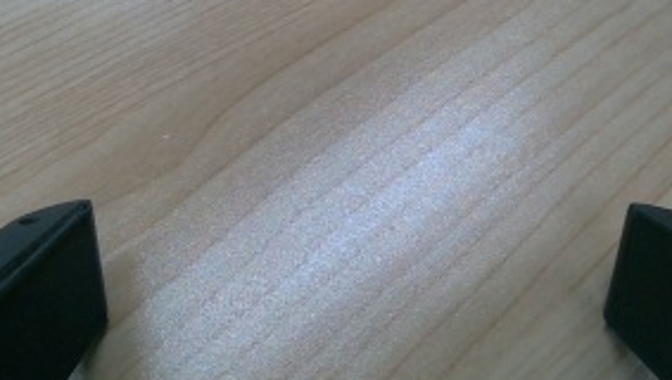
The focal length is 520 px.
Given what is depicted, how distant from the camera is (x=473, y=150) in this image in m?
0.12

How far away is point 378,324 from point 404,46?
0.07 metres

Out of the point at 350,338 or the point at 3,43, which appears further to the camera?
the point at 3,43

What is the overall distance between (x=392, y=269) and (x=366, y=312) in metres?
0.01

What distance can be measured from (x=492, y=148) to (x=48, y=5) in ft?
0.40

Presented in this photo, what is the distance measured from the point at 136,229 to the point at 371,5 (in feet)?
0.28

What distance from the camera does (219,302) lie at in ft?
0.34

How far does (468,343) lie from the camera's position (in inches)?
4.05

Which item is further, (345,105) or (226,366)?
(345,105)

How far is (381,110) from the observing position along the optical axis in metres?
0.13

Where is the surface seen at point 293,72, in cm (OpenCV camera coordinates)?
(-1.1, -3.0, 13.0)

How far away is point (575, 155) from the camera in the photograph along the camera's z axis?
0.12m

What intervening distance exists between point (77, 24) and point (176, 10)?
0.03 m

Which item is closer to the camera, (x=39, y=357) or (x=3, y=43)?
(x=39, y=357)

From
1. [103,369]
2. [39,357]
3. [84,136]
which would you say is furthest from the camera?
[84,136]

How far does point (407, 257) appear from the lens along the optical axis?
0.362 feet

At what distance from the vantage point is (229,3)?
14.0cm

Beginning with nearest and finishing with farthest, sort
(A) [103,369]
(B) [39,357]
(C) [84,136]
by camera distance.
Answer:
(B) [39,357], (A) [103,369], (C) [84,136]

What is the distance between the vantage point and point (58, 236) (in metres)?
0.07

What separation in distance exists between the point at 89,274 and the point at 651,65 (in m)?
0.14

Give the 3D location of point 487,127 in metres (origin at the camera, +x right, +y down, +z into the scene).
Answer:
(0.036, -0.015, 0.125)

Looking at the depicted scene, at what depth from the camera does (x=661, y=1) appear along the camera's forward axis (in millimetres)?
145

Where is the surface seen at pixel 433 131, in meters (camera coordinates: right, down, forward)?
(0.023, -0.014, 0.124)
